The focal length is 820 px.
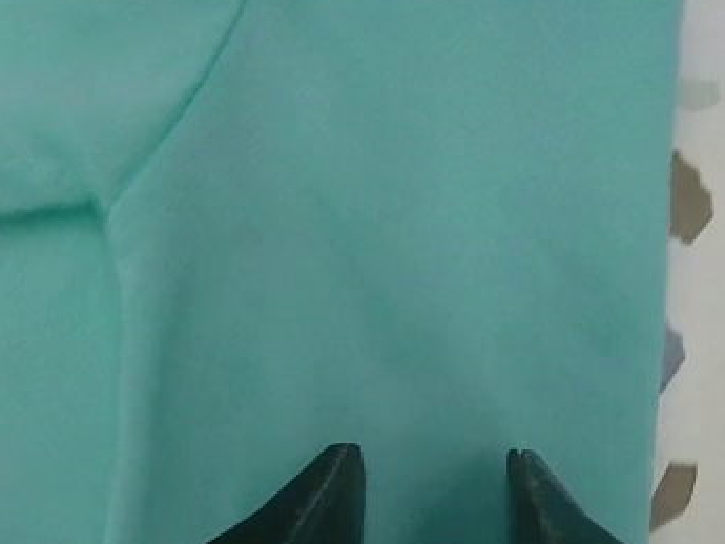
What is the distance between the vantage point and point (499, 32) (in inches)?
6.65

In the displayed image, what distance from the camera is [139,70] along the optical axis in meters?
0.168

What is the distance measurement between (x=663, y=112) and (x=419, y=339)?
7.0 cm

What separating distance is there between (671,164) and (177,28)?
0.336 ft

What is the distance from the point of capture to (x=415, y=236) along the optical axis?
163 millimetres

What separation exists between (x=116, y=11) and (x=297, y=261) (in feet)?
0.196

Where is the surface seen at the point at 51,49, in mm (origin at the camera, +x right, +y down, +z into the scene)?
(-59, -42, 169)

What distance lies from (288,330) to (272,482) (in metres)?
0.029

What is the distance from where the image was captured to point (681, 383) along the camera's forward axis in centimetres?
15.9

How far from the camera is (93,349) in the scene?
0.161 meters

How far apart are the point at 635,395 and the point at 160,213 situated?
0.100 meters

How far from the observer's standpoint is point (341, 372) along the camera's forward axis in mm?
160

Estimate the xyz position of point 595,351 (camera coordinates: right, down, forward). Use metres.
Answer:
(0.047, 0.016, 0.160)

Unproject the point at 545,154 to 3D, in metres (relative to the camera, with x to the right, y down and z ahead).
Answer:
(0.037, -0.024, 0.165)

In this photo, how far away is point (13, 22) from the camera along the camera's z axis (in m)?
0.169

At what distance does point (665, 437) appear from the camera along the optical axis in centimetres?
15.7

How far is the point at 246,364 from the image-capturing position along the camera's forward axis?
0.525ft
